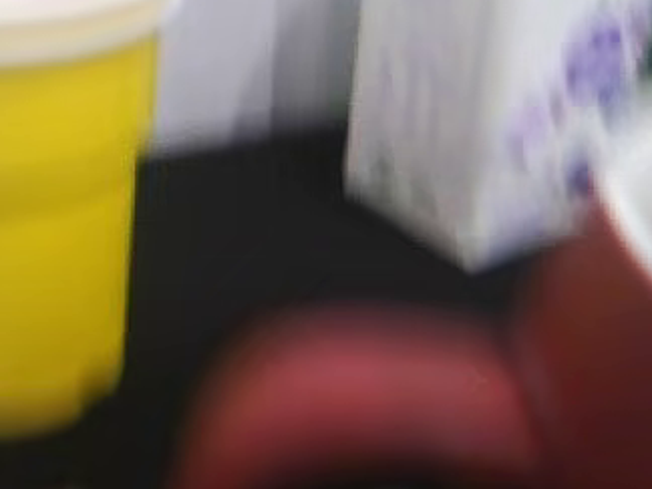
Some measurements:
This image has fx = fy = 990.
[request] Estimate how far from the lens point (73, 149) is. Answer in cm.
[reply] approximately 15.0 centimeters
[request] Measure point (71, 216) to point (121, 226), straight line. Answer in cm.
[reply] approximately 1.8 centimeters
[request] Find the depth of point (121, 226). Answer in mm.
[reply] approximately 176 millimeters
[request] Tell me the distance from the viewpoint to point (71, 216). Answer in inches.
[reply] approximately 6.3 inches
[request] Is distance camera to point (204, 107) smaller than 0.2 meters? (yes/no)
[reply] no
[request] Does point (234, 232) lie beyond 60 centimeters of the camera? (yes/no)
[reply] no
